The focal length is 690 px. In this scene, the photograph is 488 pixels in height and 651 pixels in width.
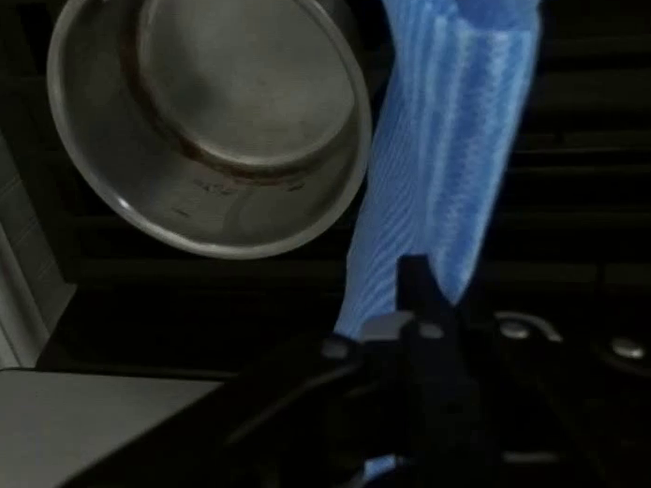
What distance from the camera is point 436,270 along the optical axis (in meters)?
0.16

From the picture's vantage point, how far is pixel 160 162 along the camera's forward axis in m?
0.38

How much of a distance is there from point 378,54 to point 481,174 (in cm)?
22.4

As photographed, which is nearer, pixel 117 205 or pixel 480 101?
pixel 480 101

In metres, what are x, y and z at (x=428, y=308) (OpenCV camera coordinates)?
(0.021, 0.013, 0.138)

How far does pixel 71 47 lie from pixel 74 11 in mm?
25

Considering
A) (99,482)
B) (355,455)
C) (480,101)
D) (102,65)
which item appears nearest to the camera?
(99,482)

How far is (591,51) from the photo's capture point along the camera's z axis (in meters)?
0.34

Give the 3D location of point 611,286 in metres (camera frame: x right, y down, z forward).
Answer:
(0.172, 0.025, 0.419)

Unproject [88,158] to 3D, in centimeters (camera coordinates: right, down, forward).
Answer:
(-11.9, -4.3, 34.2)

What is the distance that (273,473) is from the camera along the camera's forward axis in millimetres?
108

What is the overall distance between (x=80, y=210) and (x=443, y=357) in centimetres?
39.6

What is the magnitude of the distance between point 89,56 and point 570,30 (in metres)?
0.24

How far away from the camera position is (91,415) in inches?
16.16

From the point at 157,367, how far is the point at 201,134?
16.4cm

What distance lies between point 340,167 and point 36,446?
9.48 inches

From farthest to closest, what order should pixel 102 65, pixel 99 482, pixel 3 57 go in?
pixel 3 57
pixel 102 65
pixel 99 482

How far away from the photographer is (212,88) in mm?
388

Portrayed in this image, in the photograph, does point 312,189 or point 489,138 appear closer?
point 489,138

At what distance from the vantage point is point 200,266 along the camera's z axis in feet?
1.55

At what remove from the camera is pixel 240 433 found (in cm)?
9.8

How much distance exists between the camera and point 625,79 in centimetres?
35.4

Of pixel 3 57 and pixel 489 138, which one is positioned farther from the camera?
pixel 3 57
